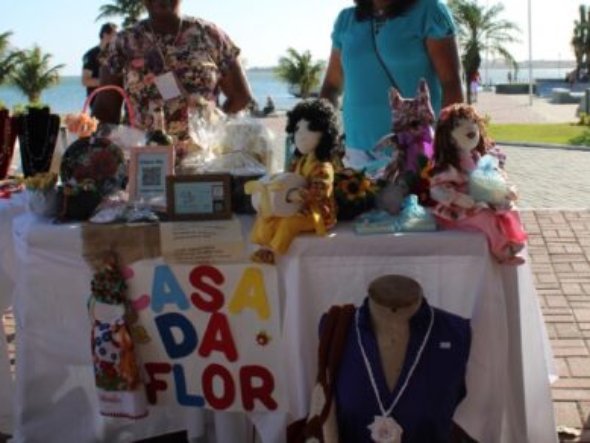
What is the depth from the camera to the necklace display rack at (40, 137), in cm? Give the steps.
Opposite edges: (35, 106), (45, 172)
Physical size across the view: about 29.1 cm
Size in the image = sqrt((45 - 35)^2 + (172 - 106)^2) = 67 px
Focal length: about 720 px
Distance from the camera = focal length * physical size / size in the image = 720 * 29.1 / 67 = 312.7 cm
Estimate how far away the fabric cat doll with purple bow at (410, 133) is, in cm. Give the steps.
Opposite edges: (423, 80), (408, 191)
Physical size across the view: about 36.3 cm
Size in the image = sqrt((423 - 408)^2 + (191 - 80)^2) = 112 px
Distance from the camera = focal length * physical size / size in the image = 720 * 36.3 / 112 = 233.4 cm
